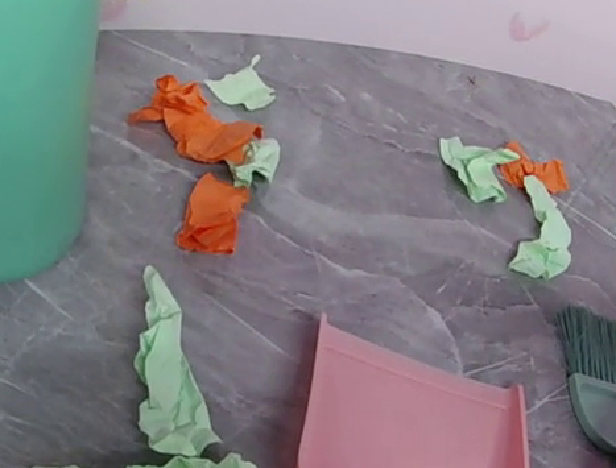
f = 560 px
Tell me which of the point at (65,17) and the point at (73,204) is more distant from the lens.
Answer: point at (73,204)
Tell me which of the dustpan at (412,431) and the point at (548,315) is more distant from the lens.
Answer: point at (548,315)
Tell me which of the point at (292,71) and the point at (207,193) is more distant from the lens.
Answer: point at (292,71)
Tell me which of the point at (86,44) and the point at (422,0) is more distant from the lens.
Answer: point at (422,0)
Distance, the dustpan at (412,431) to the point at (65,17) in centimeters?
Answer: 26.8
